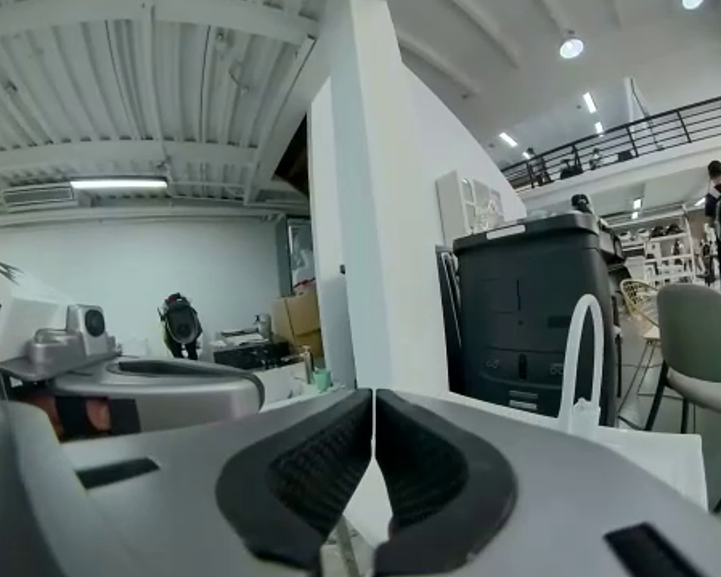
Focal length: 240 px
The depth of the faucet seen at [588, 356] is 1.8 feet.
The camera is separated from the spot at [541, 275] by 2.1 feet.
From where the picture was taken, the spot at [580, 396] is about 1.8 feet away.
